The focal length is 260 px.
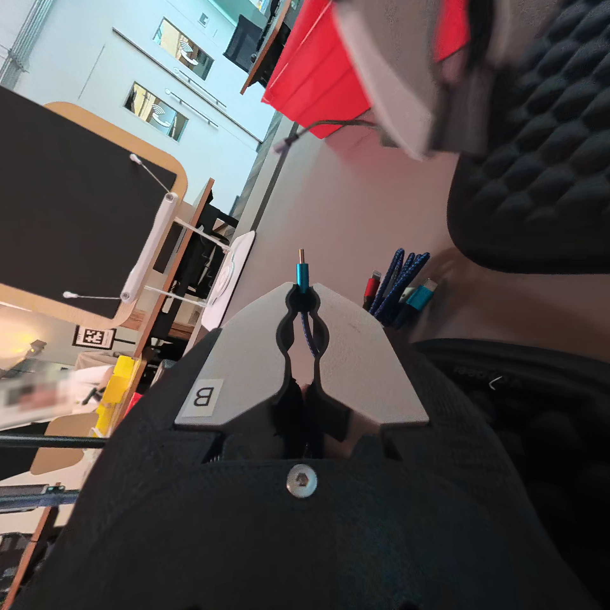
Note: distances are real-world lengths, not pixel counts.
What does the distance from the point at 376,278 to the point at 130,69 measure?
5.545m

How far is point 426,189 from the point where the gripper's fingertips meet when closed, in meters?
0.130

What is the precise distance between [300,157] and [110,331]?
2.852 meters

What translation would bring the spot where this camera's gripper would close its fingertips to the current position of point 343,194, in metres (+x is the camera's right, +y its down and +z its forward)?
(0.045, -0.116, 0.148)

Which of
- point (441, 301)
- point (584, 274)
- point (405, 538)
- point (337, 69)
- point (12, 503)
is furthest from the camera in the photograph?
point (12, 503)

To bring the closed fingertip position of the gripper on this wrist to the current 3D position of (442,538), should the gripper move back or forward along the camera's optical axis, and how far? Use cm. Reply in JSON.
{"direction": "back", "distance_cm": 10.1}

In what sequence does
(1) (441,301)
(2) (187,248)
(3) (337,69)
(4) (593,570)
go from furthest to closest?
(2) (187,248)
(3) (337,69)
(1) (441,301)
(4) (593,570)

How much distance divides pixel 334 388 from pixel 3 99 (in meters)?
0.673

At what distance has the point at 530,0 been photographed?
0.070 m

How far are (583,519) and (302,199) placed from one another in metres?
0.391

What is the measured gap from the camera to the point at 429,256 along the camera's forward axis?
0.504 ft

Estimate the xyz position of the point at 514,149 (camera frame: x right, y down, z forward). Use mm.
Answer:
(107, -80, 131)

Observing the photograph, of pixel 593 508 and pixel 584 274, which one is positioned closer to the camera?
pixel 593 508

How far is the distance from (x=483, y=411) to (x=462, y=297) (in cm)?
6.5

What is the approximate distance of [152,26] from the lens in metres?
3.783

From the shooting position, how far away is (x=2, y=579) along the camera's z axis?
143.5cm

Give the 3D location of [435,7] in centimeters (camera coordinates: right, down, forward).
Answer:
(3.6, -8.3, 7.1)

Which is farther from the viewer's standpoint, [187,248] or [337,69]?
[187,248]

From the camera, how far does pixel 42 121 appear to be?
0.412 meters

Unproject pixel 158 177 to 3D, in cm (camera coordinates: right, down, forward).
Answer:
(-26.4, -22.9, 46.1)

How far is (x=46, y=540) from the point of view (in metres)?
1.686

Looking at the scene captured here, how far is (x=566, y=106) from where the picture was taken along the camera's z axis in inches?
4.63

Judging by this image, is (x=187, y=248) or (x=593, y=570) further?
(x=187, y=248)

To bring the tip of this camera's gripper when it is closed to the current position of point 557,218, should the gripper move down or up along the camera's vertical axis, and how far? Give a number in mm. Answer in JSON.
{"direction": "up", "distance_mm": 26}

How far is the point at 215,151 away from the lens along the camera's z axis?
14.542 feet

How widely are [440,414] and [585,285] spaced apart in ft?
0.319

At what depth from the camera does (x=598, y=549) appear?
0.232 feet
